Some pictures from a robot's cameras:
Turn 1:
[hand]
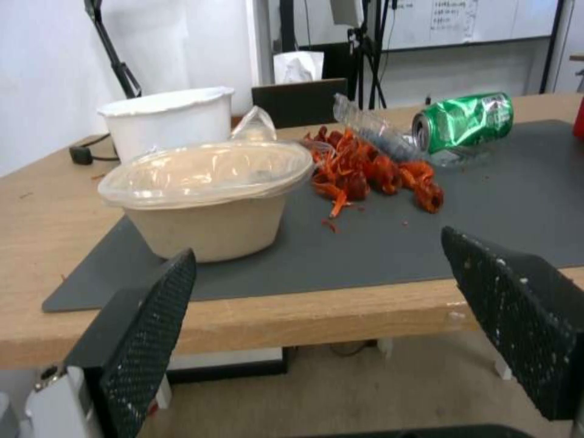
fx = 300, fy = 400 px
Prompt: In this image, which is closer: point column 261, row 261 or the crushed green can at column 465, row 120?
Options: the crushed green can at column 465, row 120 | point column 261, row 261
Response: point column 261, row 261

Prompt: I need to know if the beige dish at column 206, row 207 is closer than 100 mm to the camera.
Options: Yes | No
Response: No

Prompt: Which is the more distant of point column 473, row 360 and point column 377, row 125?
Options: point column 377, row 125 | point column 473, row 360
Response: point column 473, row 360

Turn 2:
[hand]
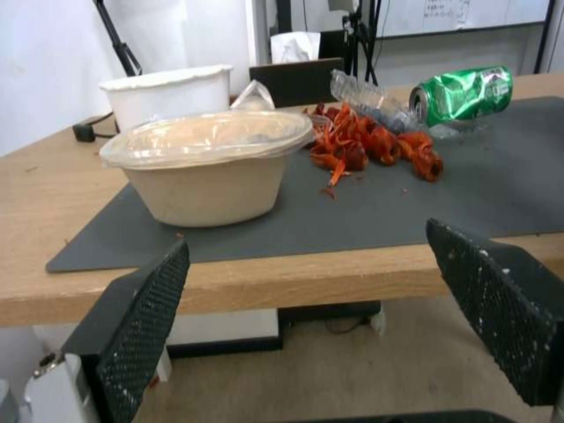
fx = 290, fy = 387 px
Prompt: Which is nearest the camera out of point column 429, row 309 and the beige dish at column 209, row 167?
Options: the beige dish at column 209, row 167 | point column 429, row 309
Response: the beige dish at column 209, row 167

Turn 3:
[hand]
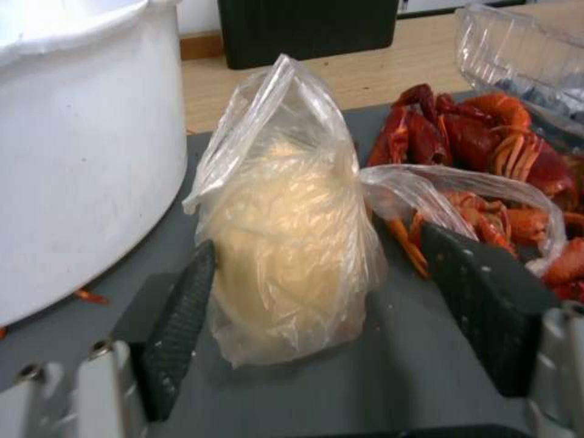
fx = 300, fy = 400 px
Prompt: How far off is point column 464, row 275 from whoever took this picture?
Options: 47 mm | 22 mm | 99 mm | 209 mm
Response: 99 mm

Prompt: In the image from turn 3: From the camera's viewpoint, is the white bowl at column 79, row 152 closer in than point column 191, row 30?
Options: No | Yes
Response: Yes

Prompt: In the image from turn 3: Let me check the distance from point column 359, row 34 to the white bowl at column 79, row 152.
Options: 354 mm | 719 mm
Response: 354 mm

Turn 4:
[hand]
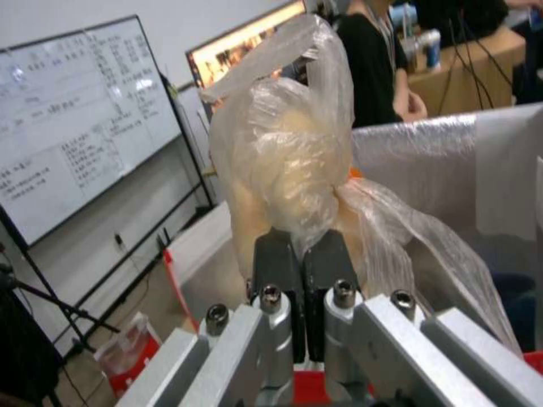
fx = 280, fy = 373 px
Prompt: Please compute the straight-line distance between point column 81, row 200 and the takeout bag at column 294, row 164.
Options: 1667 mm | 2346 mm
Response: 2346 mm

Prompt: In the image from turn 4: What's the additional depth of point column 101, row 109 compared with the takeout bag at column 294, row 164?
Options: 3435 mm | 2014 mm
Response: 2014 mm

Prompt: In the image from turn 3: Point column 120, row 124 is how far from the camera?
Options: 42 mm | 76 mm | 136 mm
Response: 136 mm

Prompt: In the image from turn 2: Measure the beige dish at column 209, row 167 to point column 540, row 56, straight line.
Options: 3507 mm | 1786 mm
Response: 3507 mm

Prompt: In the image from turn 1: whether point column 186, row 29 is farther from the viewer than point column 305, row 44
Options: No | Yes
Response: No

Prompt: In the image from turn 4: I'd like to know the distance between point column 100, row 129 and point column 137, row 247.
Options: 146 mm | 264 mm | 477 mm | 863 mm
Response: 863 mm

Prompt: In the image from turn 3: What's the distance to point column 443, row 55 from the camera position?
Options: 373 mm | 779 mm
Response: 373 mm

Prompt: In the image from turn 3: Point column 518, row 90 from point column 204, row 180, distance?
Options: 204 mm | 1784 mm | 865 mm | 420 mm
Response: 204 mm

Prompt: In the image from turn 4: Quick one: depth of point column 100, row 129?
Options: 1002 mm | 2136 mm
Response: 2136 mm

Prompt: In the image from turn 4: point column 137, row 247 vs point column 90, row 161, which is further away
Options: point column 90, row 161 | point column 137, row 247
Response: point column 137, row 247

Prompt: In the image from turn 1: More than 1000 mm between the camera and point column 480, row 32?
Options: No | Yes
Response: Yes

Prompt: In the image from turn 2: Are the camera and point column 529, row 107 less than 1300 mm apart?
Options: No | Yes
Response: Yes

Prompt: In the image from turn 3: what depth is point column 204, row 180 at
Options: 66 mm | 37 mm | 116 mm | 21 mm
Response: 116 mm

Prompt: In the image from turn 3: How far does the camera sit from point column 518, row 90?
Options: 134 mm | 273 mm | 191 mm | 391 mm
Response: 191 mm

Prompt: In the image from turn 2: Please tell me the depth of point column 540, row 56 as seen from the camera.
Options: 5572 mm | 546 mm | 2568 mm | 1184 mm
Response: 2568 mm

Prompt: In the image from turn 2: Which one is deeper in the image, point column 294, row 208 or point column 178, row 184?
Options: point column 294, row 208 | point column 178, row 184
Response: point column 294, row 208

